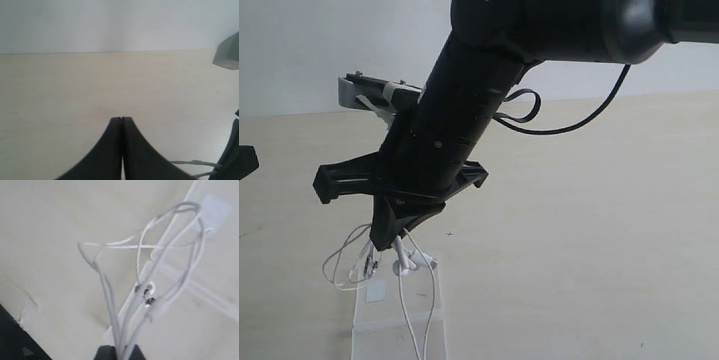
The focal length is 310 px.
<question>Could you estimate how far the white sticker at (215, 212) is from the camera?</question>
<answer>Roughly 261 millimeters.</answer>
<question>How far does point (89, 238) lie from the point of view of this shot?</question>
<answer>Roughly 321 millimeters.</answer>
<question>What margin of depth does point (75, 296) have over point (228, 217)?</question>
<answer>Roughly 79 millimeters.</answer>
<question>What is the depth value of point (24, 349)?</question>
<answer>Roughly 453 millimeters.</answer>
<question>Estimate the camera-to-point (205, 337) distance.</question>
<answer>Roughly 273 millimeters.</answer>
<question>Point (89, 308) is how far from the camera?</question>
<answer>Roughly 329 millimeters.</answer>
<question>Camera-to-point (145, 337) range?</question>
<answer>Roughly 300 millimeters.</answer>
